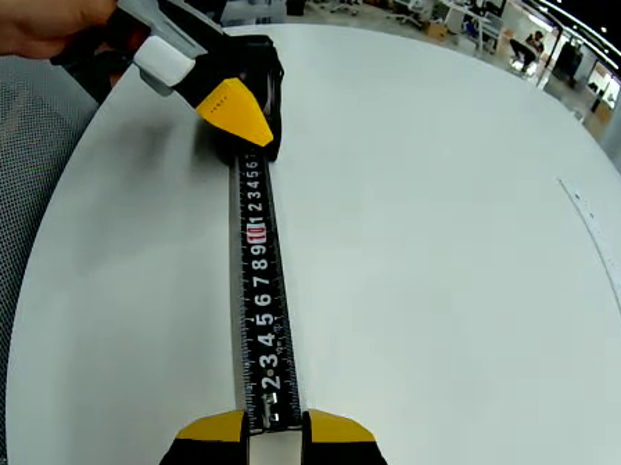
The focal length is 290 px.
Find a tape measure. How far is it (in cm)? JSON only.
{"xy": [265, 330], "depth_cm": 12.7}
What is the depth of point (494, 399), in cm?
12.9
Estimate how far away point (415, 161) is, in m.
0.221
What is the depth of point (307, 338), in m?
0.150
